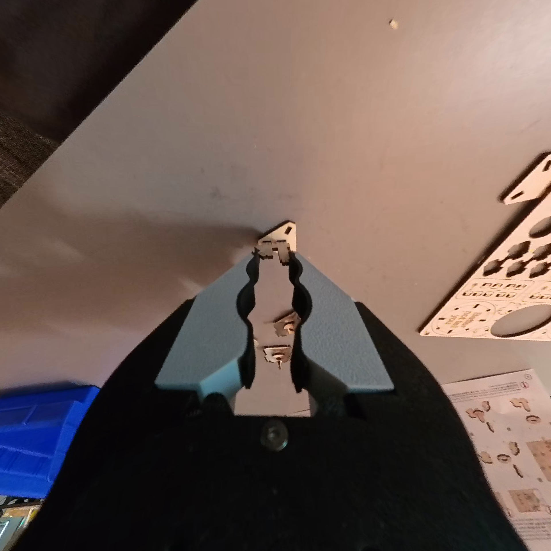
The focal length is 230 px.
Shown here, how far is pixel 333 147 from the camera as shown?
12.3 cm

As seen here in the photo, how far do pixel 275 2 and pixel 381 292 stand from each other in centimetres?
18.8

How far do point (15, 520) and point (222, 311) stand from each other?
25.152 ft

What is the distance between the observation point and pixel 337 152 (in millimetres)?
125

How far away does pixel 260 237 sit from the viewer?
0.530 ft

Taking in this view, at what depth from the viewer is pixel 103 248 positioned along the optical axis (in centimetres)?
16.7

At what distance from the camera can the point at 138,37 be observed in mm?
96

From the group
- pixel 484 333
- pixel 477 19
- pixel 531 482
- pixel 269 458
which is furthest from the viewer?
pixel 531 482

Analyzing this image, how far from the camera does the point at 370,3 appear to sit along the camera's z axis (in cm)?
8.9

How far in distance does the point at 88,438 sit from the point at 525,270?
270mm

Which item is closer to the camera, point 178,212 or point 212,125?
point 212,125

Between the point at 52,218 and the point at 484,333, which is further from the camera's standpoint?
the point at 484,333

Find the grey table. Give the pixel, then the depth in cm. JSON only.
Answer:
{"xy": [328, 119], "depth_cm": 11.5}

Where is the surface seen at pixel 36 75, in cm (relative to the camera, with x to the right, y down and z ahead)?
(-10.6, -8.9, 10.3)

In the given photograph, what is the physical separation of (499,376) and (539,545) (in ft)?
0.55

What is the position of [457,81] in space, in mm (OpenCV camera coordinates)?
(82, -88, 105)

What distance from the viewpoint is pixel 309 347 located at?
0.07 metres

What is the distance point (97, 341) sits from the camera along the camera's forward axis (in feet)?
0.82

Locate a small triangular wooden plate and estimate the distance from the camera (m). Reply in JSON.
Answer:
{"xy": [284, 235], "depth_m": 0.158}
